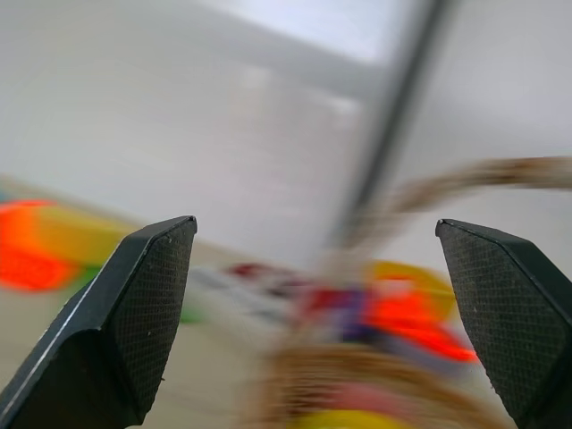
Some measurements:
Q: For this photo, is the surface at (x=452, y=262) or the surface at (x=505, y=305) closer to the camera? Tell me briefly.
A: Looks like the surface at (x=505, y=305).
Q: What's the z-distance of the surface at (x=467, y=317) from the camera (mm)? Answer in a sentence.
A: Its depth is about 89 millimeters.
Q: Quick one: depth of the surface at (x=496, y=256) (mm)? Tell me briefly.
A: Looks like 76 millimeters.
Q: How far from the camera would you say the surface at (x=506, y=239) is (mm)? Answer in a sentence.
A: The camera is 77 millimeters from the surface at (x=506, y=239).
